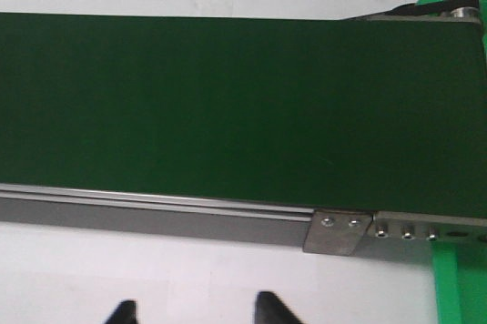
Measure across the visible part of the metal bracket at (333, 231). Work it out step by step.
Real size ≈ 3.4 cm
Edge pixels: (309, 230), (364, 234)
Apparent size = √((364 − 309)² + (234 − 230)²) = 55 px
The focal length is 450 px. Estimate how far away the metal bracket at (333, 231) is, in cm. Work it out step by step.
Depth = focal length × real size / apparent size = 450 × 3.4 / 55 = 27.8 cm
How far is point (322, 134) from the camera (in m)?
0.29
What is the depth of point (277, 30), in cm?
32.6
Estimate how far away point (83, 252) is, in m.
0.34
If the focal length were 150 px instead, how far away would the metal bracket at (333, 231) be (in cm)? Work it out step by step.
Depth = focal length × real size / apparent size = 150 × 3.4 / 55 = 9.3 cm
